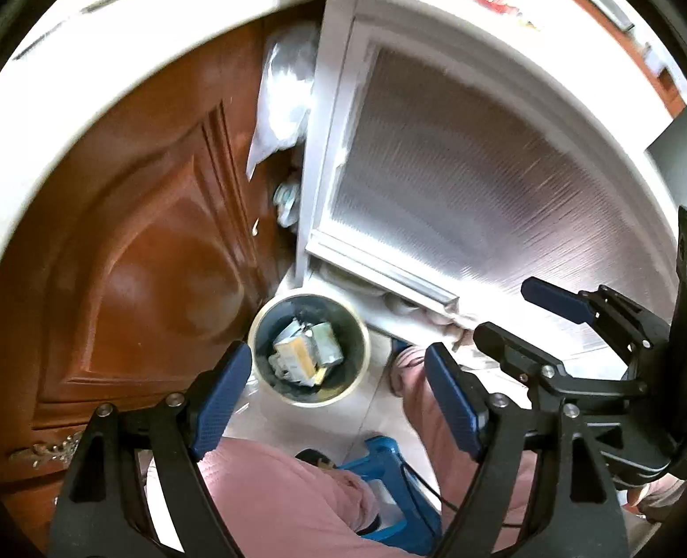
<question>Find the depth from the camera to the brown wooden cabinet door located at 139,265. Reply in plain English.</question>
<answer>154 mm from the camera.</answer>
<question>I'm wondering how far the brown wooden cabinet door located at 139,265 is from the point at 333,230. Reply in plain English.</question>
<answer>Just about 250 mm.</answer>
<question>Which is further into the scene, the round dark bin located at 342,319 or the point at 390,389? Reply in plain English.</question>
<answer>That would be the point at 390,389.</answer>
